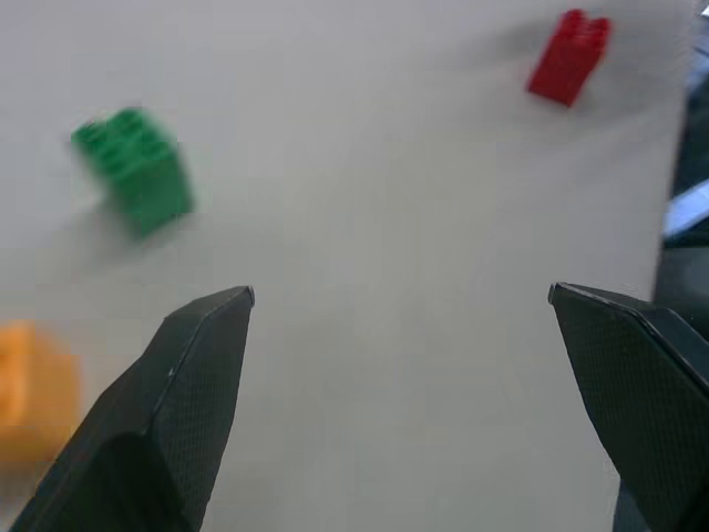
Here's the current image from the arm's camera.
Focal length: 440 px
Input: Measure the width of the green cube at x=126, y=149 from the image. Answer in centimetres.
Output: Width-wise, the green cube at x=126, y=149 comes in at 2.8 centimetres.
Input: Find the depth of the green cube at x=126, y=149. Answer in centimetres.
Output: From the viewpoint of this photo, the green cube at x=126, y=149 is 16.1 centimetres away.
